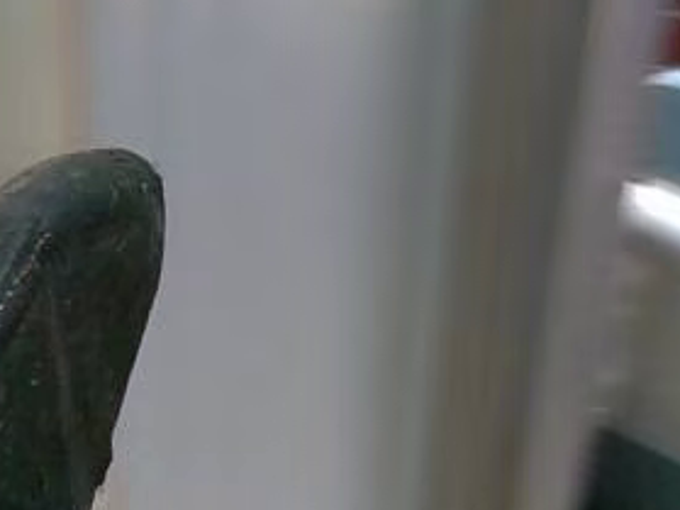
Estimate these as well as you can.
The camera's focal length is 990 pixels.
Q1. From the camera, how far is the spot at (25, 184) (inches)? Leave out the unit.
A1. 3.4

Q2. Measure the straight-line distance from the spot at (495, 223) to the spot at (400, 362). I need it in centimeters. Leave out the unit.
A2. 4.4

